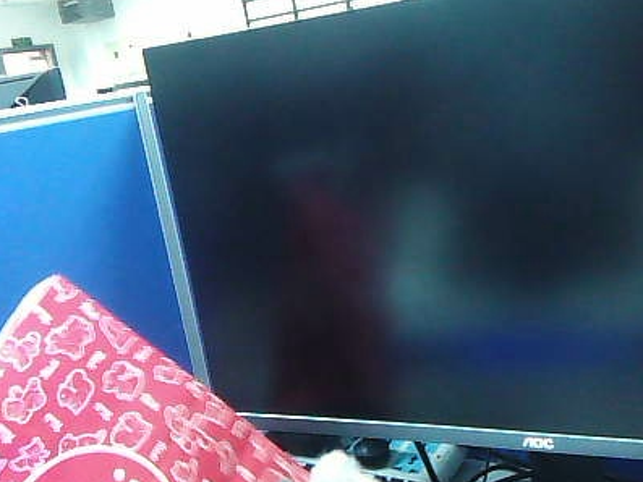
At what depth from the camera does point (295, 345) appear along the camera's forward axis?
67.2cm

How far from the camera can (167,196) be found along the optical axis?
980 millimetres

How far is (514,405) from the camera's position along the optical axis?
59.3cm

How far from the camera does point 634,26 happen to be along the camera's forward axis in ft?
1.54

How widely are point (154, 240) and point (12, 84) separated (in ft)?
2.38

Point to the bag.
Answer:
(86,479)

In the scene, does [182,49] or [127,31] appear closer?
[182,49]

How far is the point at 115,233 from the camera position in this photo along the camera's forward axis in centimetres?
93.3

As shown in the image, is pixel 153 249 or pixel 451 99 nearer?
pixel 451 99

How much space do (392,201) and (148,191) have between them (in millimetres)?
480

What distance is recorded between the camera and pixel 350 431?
0.67 m

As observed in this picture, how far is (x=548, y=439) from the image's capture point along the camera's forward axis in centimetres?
58.8

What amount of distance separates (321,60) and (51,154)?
0.42 metres

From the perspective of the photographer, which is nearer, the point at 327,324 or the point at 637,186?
the point at 637,186

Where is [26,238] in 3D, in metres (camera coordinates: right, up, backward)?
(-0.323, 0.004, -0.838)

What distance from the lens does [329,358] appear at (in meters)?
0.66

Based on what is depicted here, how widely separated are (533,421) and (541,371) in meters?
0.05

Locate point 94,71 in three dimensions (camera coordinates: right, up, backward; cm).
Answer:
(-226.3, 169.8, -747.4)
